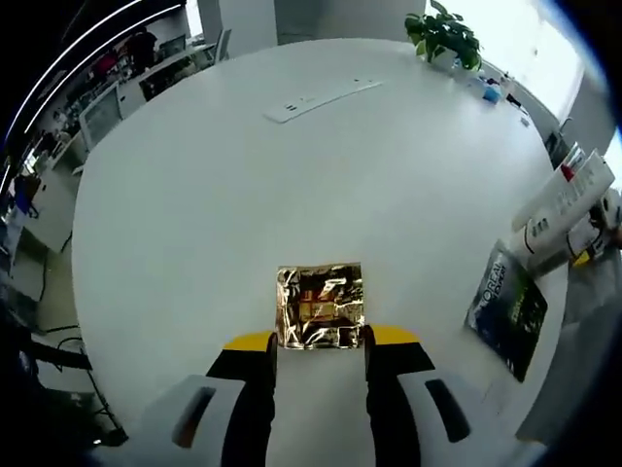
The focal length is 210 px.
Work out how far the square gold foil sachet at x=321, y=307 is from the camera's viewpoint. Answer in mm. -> About 129 millimeters from the camera.
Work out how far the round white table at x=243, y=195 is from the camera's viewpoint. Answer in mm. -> About 207 millimeters from the camera.
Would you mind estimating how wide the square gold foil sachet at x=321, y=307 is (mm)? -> Around 58 millimeters, I'd say.
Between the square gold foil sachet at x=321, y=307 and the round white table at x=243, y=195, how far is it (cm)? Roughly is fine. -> I get 14 centimeters.
